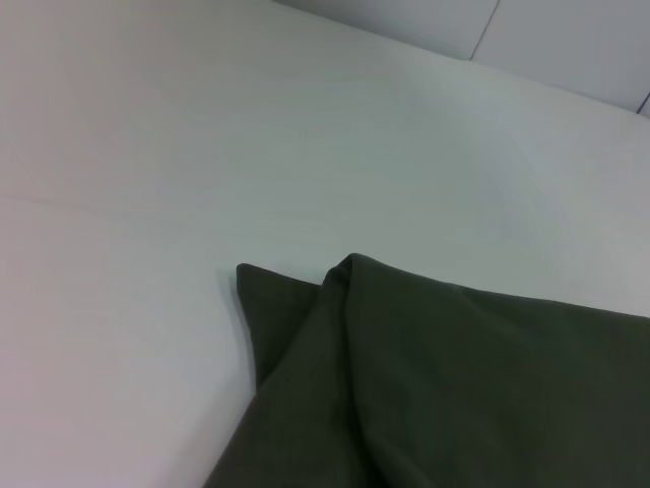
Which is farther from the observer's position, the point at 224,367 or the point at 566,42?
the point at 566,42

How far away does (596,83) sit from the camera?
42.12 inches

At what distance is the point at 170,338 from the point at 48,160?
0.149m

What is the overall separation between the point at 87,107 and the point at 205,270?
17.6 cm

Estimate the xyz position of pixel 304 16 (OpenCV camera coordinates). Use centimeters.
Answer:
(-1.9, -30.9, 83.1)

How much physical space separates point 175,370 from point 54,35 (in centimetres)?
35.9

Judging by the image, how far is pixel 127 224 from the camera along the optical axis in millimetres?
332

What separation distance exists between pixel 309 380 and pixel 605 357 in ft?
0.736

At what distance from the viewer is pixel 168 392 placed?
0.821 ft

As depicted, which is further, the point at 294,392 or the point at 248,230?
the point at 248,230

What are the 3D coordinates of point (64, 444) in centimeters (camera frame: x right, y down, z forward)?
(-8.8, 6.8, 21.7)

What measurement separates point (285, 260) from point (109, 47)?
28.5 centimetres

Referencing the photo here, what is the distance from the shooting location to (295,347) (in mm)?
281

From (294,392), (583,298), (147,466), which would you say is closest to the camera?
(147,466)

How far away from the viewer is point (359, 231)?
0.414 metres

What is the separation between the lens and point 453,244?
44.9 centimetres

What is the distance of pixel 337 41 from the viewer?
2.592 feet

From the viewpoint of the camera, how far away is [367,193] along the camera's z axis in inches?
18.34

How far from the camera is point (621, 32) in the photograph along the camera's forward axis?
1.016 m

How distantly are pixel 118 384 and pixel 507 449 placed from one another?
0.581ft

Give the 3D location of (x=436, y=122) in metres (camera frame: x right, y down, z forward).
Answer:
(0.127, -0.136, 0.670)

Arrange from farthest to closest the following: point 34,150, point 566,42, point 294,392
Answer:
point 566,42
point 34,150
point 294,392
